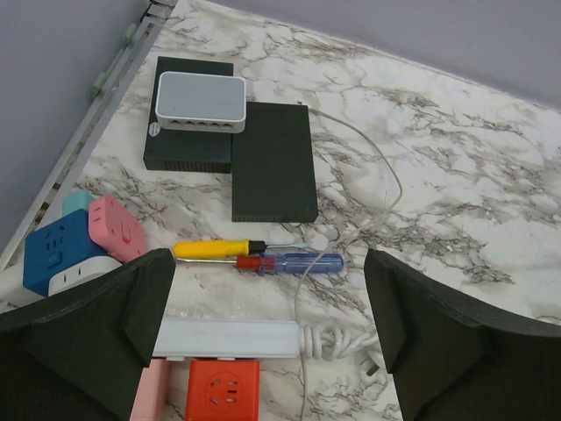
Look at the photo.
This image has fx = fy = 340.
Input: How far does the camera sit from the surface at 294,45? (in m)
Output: Roughly 0.536 m
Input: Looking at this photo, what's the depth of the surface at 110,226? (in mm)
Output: Roughly 304 mm
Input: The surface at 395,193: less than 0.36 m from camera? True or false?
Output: False
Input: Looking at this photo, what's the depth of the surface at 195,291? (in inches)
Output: Roughly 14.5 in
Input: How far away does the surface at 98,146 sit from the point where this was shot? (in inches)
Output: Roughly 16.4 in
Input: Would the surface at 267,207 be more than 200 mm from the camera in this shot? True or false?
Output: True
